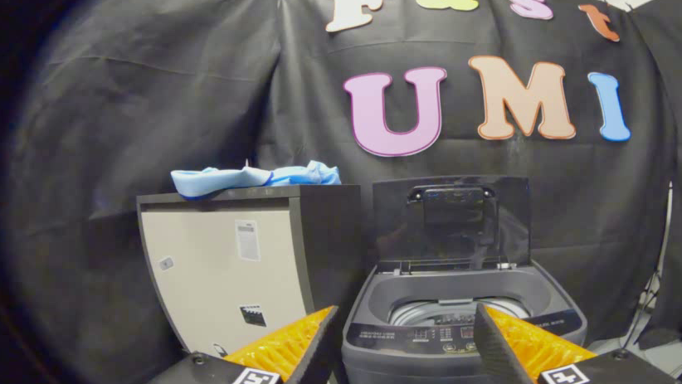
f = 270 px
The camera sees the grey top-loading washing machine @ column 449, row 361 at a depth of 10 inches.
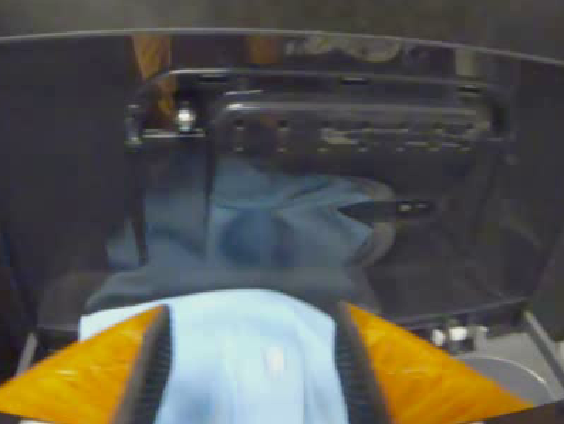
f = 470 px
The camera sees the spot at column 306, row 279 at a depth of 11 inches.
